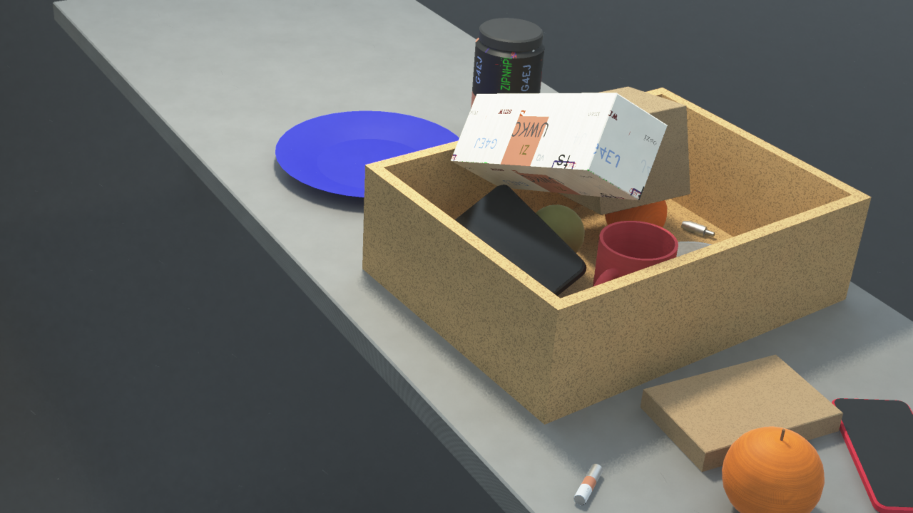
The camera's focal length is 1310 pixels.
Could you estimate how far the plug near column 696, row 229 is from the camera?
About 144 cm.
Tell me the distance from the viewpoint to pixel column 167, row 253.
About 259 cm.
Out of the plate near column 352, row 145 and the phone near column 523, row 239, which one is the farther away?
The plate is deeper.
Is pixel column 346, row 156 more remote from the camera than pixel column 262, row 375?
No
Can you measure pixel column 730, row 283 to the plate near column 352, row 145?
Roughly 55 cm.
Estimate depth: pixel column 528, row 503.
It's roughly 106 cm from the lens.
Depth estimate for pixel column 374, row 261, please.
Its depth is about 133 cm.
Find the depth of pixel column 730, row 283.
122 cm, roughly.
